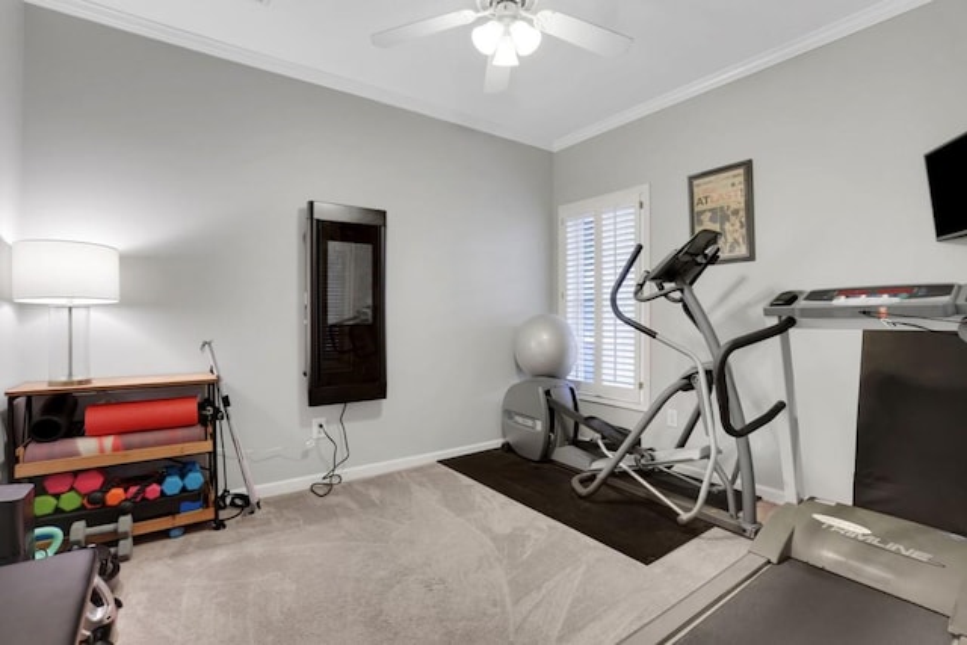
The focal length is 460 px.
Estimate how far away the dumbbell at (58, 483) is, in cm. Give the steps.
Opposite edges: (42, 485), (74, 477)
True span ≈ 14.9 cm
Apparent span = √((74 − 42)² + (485 − 477)²) = 33 px
Depth = focal length × true span / apparent span = 460 × 14.9 / 33 = 207.7 cm
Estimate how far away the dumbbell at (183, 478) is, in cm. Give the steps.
Opposite edges: (161, 483), (204, 476)
True span ≈ 22.7 cm
Apparent span = √((204 − 161)² + (483 − 476)²) = 44 px
Depth = focal length × true span / apparent span = 460 × 22.7 / 44 = 237.3 cm
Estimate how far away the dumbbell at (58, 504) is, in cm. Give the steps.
Opposite edges: (33, 507), (83, 499)
True span ≈ 23.0 cm
Apparent span = √((83 − 33)² + (507 − 499)²) = 51 px
Depth = focal length × true span / apparent span = 460 × 23.0 / 51 = 207.5 cm
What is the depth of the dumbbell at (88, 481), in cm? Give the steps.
Opposite edges: (73, 482), (104, 482)
True span ≈ 14.5 cm
Apparent span = 104 − 73 = 31 px
Depth = focal length × true span / apparent span = 460 × 14.5 / 31 = 215.2 cm
